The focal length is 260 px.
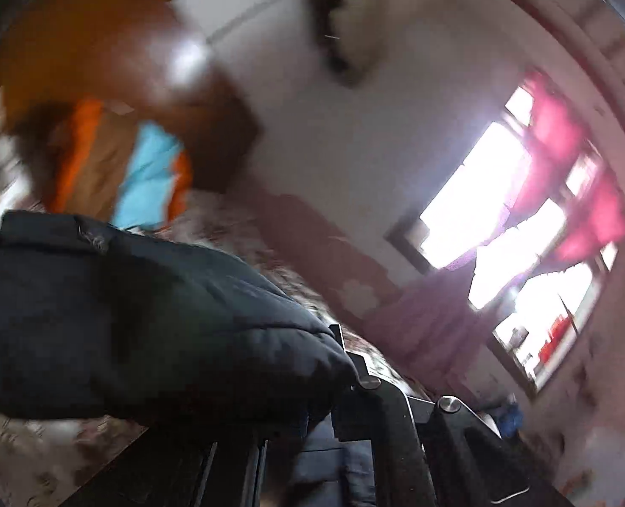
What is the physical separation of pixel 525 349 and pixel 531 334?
113 millimetres

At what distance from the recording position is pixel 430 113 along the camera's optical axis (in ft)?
4.191

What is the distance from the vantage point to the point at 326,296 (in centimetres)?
135.4

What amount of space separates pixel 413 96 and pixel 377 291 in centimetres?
119.0

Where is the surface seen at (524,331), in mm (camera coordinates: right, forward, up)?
(1436, 1271, -511)

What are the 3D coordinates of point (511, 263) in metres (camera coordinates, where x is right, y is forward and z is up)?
(1.240, 1.286, -0.044)

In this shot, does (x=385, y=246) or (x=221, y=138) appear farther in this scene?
(x=385, y=246)

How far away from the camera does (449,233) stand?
1.344m

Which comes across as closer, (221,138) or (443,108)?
(221,138)

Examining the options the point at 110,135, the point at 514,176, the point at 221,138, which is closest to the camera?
the point at 110,135

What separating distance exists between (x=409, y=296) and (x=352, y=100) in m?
1.143

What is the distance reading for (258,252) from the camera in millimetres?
1071

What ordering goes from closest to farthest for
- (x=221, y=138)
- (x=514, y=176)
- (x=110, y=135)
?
(x=110, y=135) → (x=221, y=138) → (x=514, y=176)

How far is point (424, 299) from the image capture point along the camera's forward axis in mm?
1263

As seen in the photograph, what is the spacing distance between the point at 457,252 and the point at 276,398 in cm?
148.3

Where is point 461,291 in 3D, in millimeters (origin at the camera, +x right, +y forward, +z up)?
(805, 1236, -200)

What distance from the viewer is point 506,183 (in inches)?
48.82

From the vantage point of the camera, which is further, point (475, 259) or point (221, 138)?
point (475, 259)

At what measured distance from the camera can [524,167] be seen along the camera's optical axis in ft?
3.842

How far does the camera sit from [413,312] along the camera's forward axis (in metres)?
1.263

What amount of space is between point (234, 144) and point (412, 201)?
0.957 meters

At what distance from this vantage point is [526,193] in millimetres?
1162

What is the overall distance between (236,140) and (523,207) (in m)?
1.649
